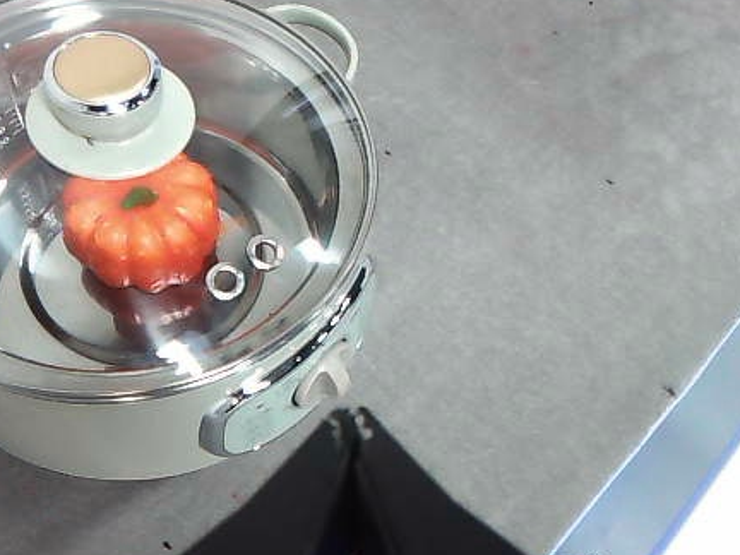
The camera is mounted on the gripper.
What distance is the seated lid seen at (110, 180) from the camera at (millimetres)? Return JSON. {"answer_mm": 330}
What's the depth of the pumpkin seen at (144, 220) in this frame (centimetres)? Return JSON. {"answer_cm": 37.8}
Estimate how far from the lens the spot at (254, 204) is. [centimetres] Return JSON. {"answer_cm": 46.4}
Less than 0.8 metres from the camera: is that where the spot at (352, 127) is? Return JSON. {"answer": true}
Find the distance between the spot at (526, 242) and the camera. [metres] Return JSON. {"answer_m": 0.543}
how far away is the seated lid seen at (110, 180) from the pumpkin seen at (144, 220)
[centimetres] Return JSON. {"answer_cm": 5.0}
